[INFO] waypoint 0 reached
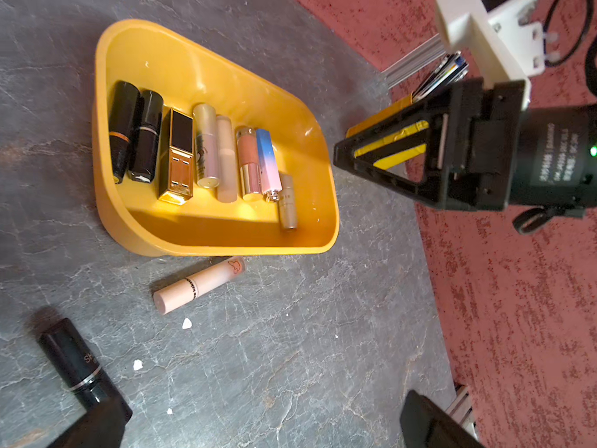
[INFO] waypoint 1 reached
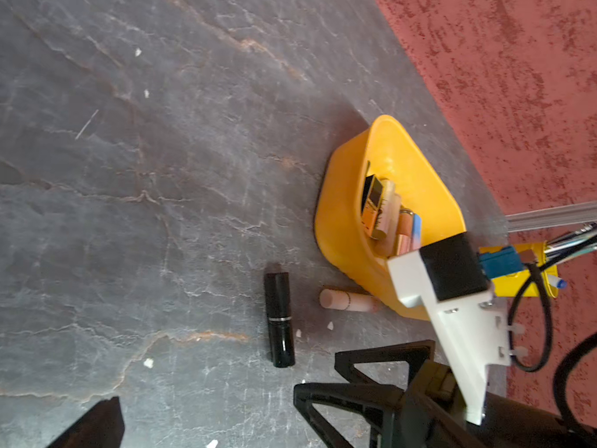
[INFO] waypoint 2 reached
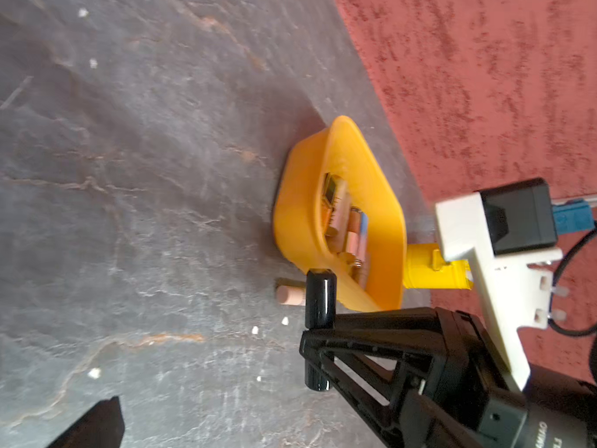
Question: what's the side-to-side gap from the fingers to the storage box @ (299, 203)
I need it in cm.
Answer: right 3.6

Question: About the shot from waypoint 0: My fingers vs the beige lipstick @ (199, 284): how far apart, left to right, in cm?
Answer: left 5.3

